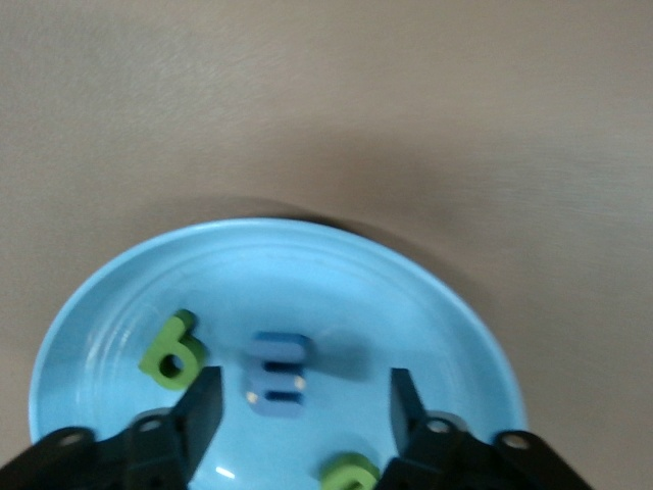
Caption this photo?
Toy letters on a light blue plate, with a black gripper reaching in.
Let me check the distance from the spot at pixel [634, 337] to the blue letter seen at [278, 374]. (in inches)
6.1 inches.
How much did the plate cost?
I can't tell the plate's price from the photo.
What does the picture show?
It shows green and blue toy characters on a blue plate on a plain beige-grey surface, with black gripper fingers in front.
which is nearer, the blue letter seen at [278, 374] or the spot at pixel [268, 31]
The spot at pixel [268, 31].
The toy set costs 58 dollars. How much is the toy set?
58 dollars
what depth is the green letter seen at [171, 352] at
(in inches)
6.5 inches.
